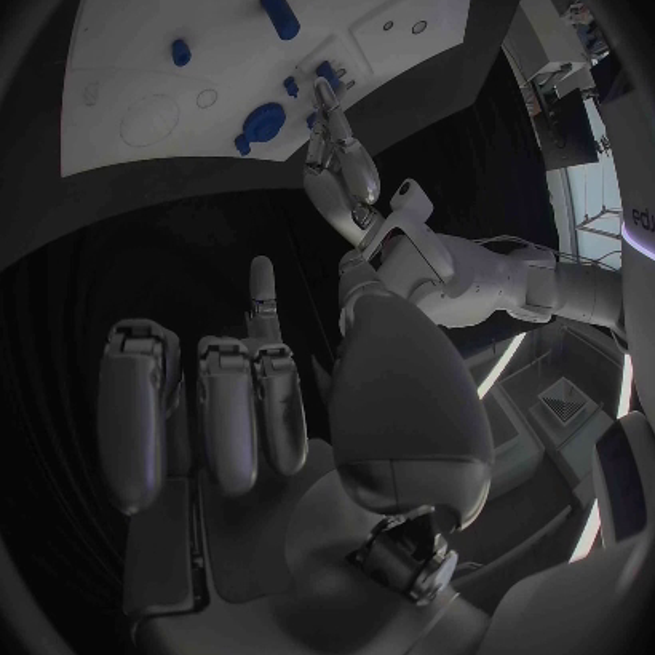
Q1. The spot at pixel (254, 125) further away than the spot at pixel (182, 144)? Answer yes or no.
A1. yes

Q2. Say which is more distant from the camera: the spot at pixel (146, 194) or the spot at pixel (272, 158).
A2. the spot at pixel (272, 158)

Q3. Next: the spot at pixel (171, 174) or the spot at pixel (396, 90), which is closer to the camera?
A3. the spot at pixel (171, 174)

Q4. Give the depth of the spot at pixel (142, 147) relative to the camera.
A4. about 142 millimeters

